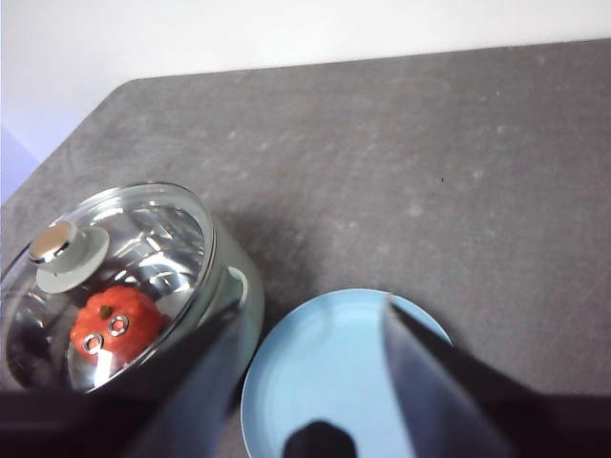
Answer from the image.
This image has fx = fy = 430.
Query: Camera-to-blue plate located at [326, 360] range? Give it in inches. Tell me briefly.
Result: Roughly 17 in from the viewpoint.
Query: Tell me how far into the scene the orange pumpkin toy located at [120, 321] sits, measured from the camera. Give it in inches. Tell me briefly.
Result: Roughly 15 in from the viewpoint.
